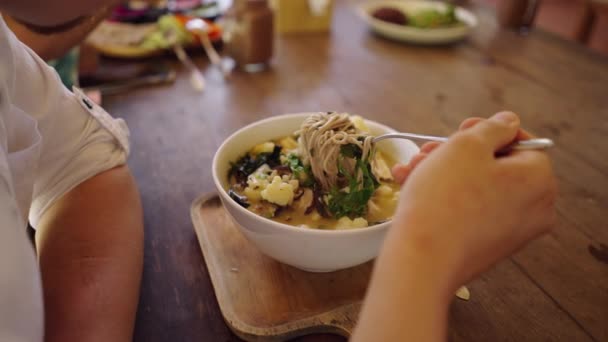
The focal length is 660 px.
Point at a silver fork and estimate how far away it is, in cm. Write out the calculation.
Pixel: (507, 148)
Opposite edges: (377, 136), (553, 144)
Apparent size = √((553 − 377)² + (144 − 136)²) = 176 px
Actual size ≈ 12.5 cm
Depth = focal length × actual size / apparent size = 660 × 12.5 / 176 = 46.9 cm
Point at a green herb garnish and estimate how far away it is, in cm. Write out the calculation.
Pixel: (353, 191)
Opposite edges: (340, 217), (366, 159)
Apparent size = √((366 − 340)² + (217 − 159)²) = 64 px
Actual size ≈ 5.6 cm
Depth = focal length × actual size / apparent size = 660 × 5.6 / 64 = 57.7 cm
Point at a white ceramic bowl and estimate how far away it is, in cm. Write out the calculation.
Pixel: (296, 237)
Opposite edges: (220, 147), (374, 257)
Apparent size = √((374 − 220)² + (257 − 147)²) = 189 px
Actual size ≈ 15.6 cm
Depth = focal length × actual size / apparent size = 660 × 15.6 / 189 = 54.5 cm
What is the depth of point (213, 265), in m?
0.59
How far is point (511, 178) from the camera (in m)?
0.45
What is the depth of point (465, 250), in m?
0.44
